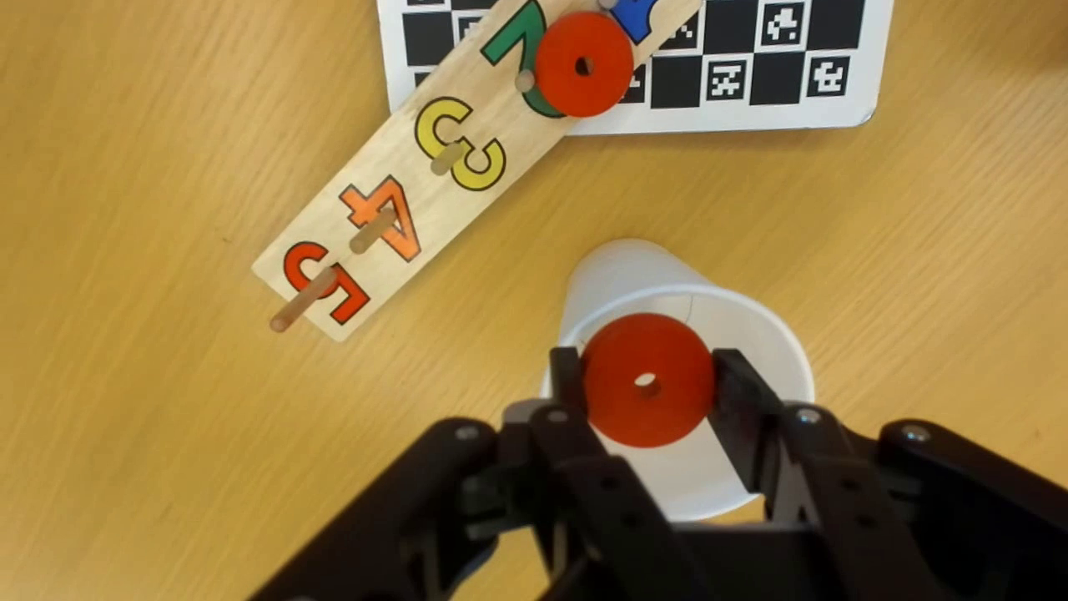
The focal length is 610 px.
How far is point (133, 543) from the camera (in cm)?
35.3
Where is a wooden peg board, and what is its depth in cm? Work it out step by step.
Pixel: (469, 109)
Opposite edges: (398, 110), (493, 200)
Apparent size = √((493 - 398)² + (200 - 110)²) = 131 px
Real size ≈ 5.2 cm
Depth = focal length · real size / apparent size = 610 · 5.2 / 131 = 24.2 cm
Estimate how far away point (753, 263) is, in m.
0.293
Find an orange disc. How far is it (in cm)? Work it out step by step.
Pixel: (647, 360)
Opposite edges: (640, 314), (657, 446)
Apparent size = √((657 - 640)² + (446 - 314)²) = 133 px
Real size ≈ 3.6 cm
Depth = focal length · real size / apparent size = 610 · 3.6 / 133 = 16.5 cm
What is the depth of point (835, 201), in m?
0.283
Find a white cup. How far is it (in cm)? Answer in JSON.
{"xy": [695, 462], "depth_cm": 21.2}
